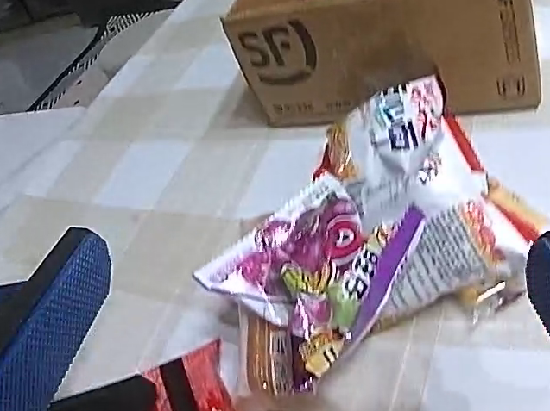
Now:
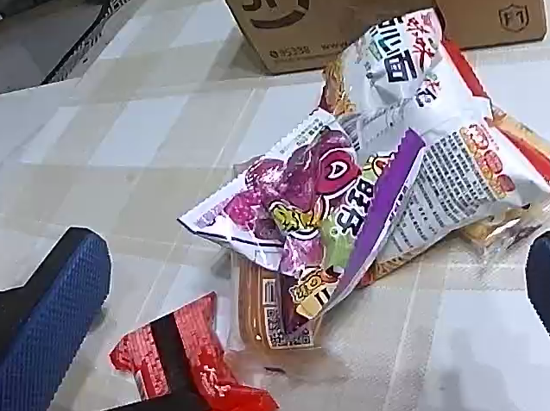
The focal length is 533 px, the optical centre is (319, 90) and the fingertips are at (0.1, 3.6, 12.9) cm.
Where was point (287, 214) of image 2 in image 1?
[297, 276]
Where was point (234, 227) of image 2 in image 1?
[245, 284]
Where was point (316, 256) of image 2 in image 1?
[323, 317]
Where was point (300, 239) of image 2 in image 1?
[309, 301]
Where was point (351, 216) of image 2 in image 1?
[357, 283]
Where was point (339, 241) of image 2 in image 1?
[345, 305]
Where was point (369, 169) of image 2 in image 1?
[374, 239]
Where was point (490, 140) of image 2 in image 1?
[485, 215]
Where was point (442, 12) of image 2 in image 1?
[443, 81]
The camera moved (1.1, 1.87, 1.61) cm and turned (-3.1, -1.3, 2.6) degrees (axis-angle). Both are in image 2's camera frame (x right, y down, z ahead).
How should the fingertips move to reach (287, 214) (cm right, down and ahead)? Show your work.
Match in image 1: (297, 276)
Lens distortion: too large to triangulate
Depth: about 19.5 cm
Right of the camera = (x - centre x) * depth / focal length = (287 - 319) * 19.5 / 533 = -1.2 cm
Down from the camera = (y - centre y) * depth / focal length = (214 - 90) * 19.5 / 533 = 4.5 cm
From the fingertips = (right, down, depth) - fingertips = (-1.2, 4.5, 19.5) - (0.1, 3.6, 12.9) = (-1.3, 0.9, 6.6) cm
If I closed now, would that point be between the fingertips? no
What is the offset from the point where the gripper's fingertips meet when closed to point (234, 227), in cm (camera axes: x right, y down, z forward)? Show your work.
Match in image 1: (245, 284)
Lens distortion: noticeable, but triangulation still works here
Corrected for the turn = (245, 284) rotated by (3.1, 1.3, -2.6) degrees = (267, 254)
Parallax in x = 267 - 234 = 33 px
Pixels from centre = 267 - 319 = -52 px
Depth = (focal length * move right - pixels from centre * move ahead) / parallax = (533 * 1.1 - (-52) * 1.61) / 33 = (586.3 - (-83.72)) / 33 = 670.02 / 33 = 20.3 cm
Right of the camera: about -3.3 cm
Down from the camera: about 5.4 cm
From the fingertips = (right, down, depth) - fingertips = (-3.3, 5.4, 20.3) - (0.1, 3.6, 12.9) = (-3.4, 1.8, 7.4) cm
If I closed now, would that point be between the fingertips? no
